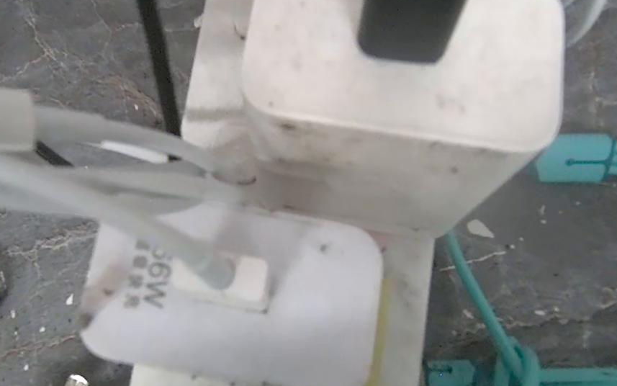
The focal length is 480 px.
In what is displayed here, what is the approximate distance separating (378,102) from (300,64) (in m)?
0.015

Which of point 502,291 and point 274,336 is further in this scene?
point 502,291

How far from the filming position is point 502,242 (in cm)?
16.6

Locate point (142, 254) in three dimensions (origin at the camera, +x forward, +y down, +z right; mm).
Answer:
(79, 10, -28)

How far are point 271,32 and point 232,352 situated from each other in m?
0.051

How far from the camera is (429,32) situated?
0.079 m

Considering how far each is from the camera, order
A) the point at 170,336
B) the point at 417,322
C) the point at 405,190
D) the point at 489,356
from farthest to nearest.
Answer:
the point at 489,356 > the point at 417,322 > the point at 405,190 > the point at 170,336

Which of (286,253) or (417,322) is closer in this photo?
(286,253)

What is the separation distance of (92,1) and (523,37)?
6.17 inches

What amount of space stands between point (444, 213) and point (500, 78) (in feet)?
0.116

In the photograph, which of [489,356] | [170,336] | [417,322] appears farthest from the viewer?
[489,356]

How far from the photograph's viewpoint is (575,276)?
0.164 meters

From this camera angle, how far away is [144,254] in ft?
0.260

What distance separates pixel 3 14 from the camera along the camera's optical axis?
0.180m

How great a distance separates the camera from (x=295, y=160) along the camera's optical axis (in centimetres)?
9.5

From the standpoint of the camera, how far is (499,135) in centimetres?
8.2

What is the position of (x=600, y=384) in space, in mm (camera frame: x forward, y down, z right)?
(148, 55, 88)

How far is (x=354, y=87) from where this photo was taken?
0.084 metres

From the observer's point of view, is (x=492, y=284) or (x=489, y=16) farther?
(x=492, y=284)

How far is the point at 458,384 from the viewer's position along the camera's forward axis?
0.151 metres

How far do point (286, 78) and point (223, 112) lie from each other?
0.060m

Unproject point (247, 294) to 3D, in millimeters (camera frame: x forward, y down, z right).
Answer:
(76, 15, -10)

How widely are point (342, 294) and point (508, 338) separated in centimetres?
9.7
